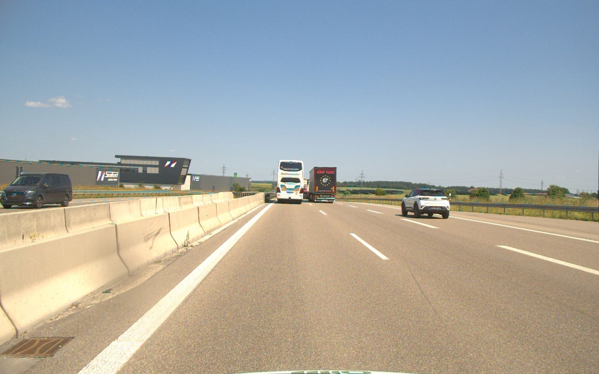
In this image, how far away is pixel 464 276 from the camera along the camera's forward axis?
8771mm

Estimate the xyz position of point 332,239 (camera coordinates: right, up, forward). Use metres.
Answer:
(0.82, -1.56, 14.83)

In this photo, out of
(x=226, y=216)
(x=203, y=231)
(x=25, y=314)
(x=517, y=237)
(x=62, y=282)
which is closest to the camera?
(x=25, y=314)

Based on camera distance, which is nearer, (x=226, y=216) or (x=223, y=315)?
(x=223, y=315)

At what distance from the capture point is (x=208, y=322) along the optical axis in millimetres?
5698

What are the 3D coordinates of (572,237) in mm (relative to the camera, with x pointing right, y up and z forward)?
(8829, -1664, 16574)

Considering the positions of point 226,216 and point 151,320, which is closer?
point 151,320

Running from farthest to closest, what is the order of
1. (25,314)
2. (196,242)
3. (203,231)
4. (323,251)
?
(203,231) > (196,242) > (323,251) > (25,314)

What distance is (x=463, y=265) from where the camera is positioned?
1010 centimetres

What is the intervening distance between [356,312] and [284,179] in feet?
133

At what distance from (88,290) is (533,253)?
10.0 metres

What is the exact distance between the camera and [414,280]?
8401 mm

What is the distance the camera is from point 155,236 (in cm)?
1046

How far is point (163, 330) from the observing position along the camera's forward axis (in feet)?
17.5

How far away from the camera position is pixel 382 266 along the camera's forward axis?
387 inches

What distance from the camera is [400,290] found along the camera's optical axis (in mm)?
7654

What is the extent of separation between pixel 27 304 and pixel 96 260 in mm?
2061

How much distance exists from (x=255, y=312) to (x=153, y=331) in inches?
51.8

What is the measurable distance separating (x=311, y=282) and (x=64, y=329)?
377 centimetres

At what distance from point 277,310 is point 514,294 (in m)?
3.62

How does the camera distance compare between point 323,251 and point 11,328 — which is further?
point 323,251

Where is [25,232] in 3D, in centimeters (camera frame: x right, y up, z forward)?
(-559, -93, 1010)

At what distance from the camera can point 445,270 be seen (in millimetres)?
9407
